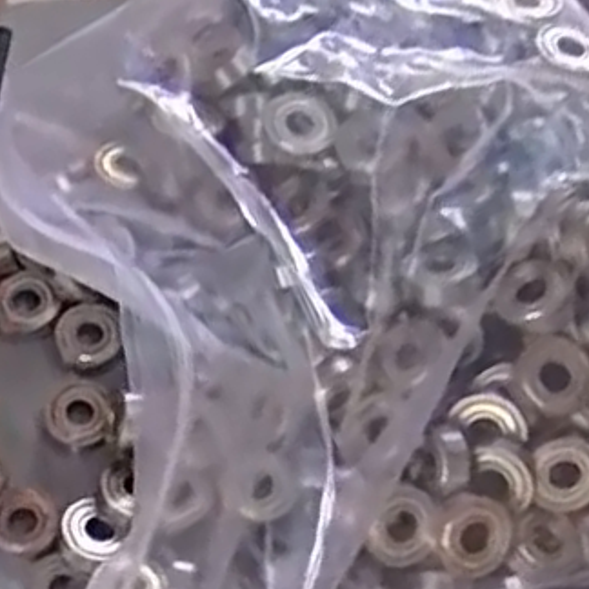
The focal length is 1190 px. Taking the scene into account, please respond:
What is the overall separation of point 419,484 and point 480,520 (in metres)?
0.02

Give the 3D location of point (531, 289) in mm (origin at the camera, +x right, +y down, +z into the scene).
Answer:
(64, -1, 326)

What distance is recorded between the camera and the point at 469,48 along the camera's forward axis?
0.35 metres

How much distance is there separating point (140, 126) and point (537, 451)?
0.508ft

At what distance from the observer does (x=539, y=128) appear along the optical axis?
334 mm

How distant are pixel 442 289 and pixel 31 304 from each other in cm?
13.2

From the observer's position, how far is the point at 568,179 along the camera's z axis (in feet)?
1.07

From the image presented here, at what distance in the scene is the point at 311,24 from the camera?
0.33 metres

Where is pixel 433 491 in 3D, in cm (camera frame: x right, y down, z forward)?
(3.7, 5.2, 31.2)

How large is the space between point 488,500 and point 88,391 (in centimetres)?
12.4

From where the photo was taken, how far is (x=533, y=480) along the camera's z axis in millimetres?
315

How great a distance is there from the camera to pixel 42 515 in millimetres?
335

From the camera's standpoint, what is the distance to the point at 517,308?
325 mm

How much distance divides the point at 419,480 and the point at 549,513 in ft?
0.13

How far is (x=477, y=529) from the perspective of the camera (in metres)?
0.31

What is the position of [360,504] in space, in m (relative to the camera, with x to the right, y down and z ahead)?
(0.017, 0.055, 0.309)

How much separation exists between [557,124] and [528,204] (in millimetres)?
26

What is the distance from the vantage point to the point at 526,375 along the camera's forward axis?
0.32 metres
